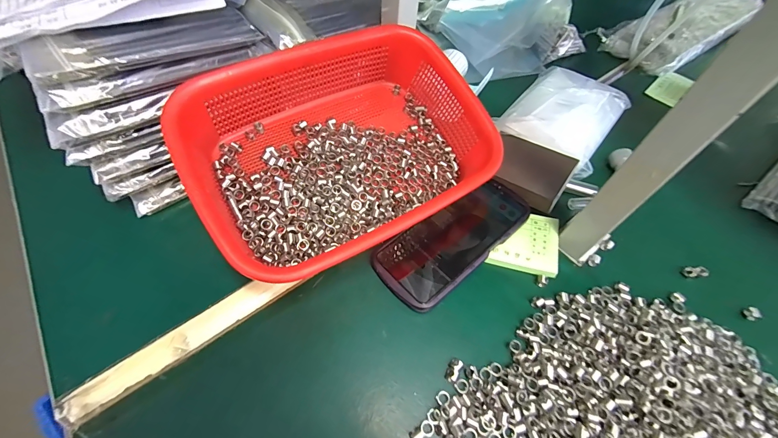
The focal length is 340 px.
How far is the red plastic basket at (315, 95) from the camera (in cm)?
33.4
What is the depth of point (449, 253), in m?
0.334
